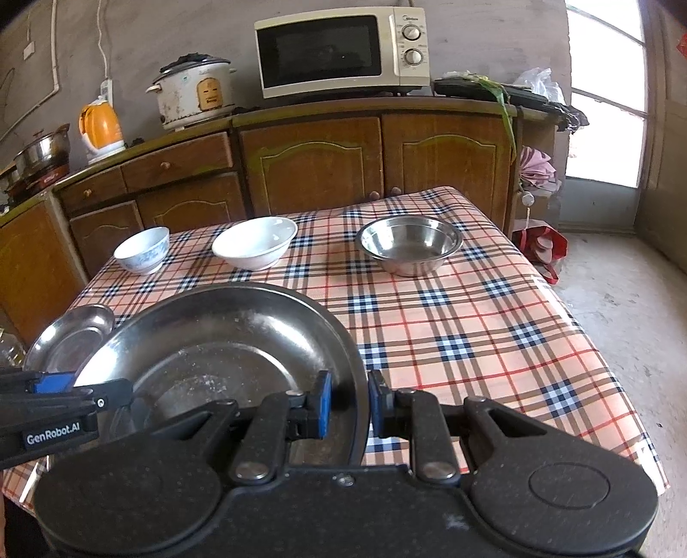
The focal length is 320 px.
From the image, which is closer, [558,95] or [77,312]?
[77,312]

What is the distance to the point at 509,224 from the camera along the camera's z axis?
2.925 ft

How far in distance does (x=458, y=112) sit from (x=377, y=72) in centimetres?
24.1

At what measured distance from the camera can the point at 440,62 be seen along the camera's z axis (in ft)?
3.17

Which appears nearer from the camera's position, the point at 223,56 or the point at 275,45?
the point at 275,45

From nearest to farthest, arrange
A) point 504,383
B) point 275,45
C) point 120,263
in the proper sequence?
1. point 504,383
2. point 120,263
3. point 275,45

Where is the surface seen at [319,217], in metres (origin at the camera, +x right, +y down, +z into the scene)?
(-0.055, -0.182, 0.678)

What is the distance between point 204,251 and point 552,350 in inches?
25.22

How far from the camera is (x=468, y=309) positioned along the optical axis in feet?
1.35

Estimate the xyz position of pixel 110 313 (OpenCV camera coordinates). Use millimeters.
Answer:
(-394, 20, 436)

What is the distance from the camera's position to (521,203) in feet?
2.82

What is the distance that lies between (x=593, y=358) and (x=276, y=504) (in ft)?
1.32

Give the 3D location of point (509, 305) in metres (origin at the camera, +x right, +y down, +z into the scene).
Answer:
(0.227, 0.005, 0.402)

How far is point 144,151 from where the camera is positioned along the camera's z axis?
0.73 m

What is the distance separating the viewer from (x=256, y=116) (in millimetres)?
707

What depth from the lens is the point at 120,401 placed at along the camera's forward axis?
0.16 metres

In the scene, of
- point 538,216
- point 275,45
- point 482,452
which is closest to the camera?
point 482,452

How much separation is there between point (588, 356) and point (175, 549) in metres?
0.42

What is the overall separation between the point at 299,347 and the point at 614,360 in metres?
1.12

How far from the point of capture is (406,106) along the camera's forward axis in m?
0.69

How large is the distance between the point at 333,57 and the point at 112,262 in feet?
2.57

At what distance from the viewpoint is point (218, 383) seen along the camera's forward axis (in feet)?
0.59
